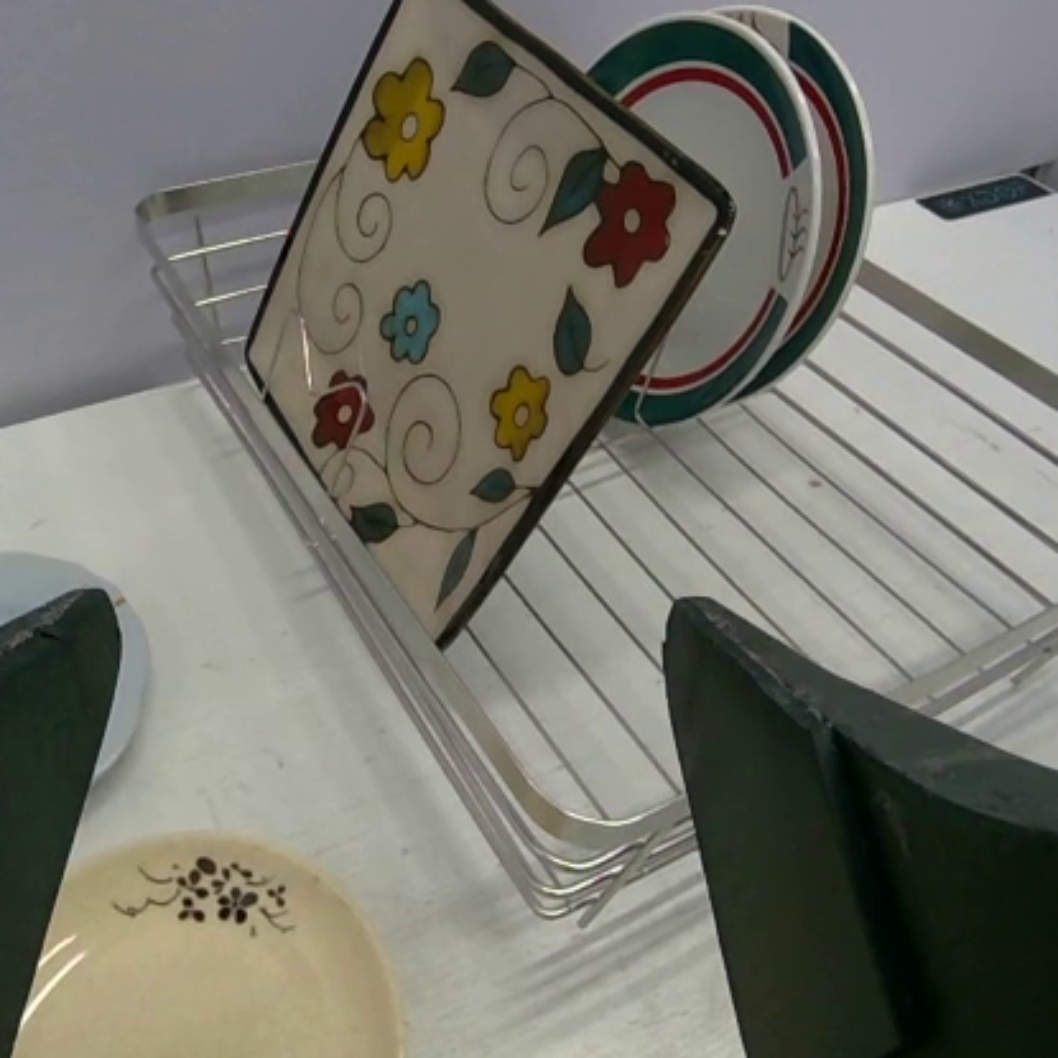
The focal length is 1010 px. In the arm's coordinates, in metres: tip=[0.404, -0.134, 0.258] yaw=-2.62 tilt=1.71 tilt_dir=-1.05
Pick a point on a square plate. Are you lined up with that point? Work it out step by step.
Square plate: pixel (500, 240)
Spot straight below the gripper: below the picture
Gap right in the picture ≈ 0.036 m
Gap up in the picture ≈ 0.251 m
Picture right, in the arm's axes = (cos(yaw), sin(yaw)) = (cos(-2.62), sin(-2.62)) = (-0.867, -0.498)
Picture up, in the arm's axes = (-sin(yaw), cos(yaw)) = (0.498, -0.867)
Move = gap right × picture right + gap up × picture up = 0.036 × (-0.867, -0.498) + 0.251 × (0.498, -0.867) = (0.094, -0.236) m
Target = tip + move = (0.404, -0.134) + (0.094, -0.236) = (0.498, -0.370) m
Length of the move = √(0.094² + (-0.236)²) = 0.254 m
Lined up (within 0.02 m)? 0.254 ≥ 0.02, so no
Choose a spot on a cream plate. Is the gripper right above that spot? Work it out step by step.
Cream plate: pixel (212, 977)
Spot straight below the gripper: below the picture
Gap right in the picture ≈ -0.063 m
Gap up in the picture ≈ 0.042 m
Picture right, in the arm's axes = (cos(yaw), sin(yaw)) = (cos(-2.62), sin(-2.62)) = (-0.867, -0.498)
Picture up, in the arm's axes = (-sin(yaw), cos(yaw)) = (0.498, -0.867)
Move = gap right × picture right + gap up × picture up = -0.063 × (-0.867, -0.498) + 0.042 × (0.498, -0.867) = (0.076, -0.005) m
Target = tip + move = (0.404, -0.134) + (0.076, -0.005) = (0.480, -0.139) m
Length of the move = √(0.076² + (-0.005)²) = 0.076 m
Lined up (within 0.02 m)? 0.076 ≥ 0.02, so no
